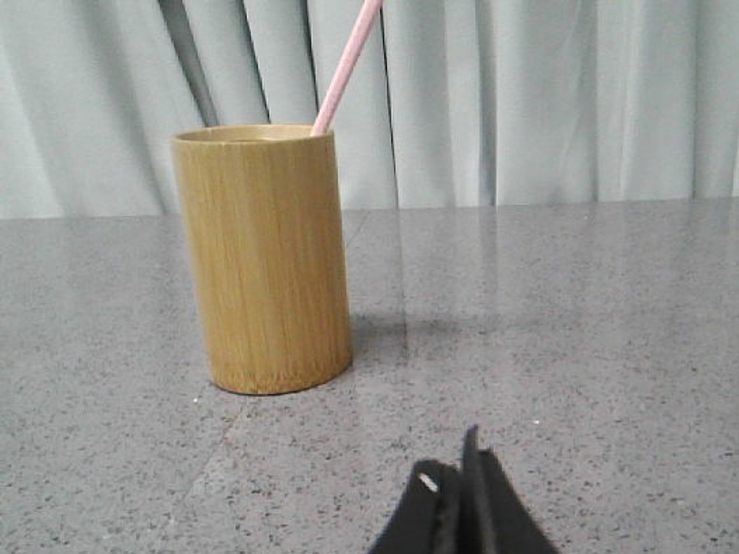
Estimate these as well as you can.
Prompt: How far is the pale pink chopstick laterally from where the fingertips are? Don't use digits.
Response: left by five centimetres

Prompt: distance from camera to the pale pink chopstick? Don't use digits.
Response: thirty-four centimetres

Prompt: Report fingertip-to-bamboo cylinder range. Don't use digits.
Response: twenty-five centimetres

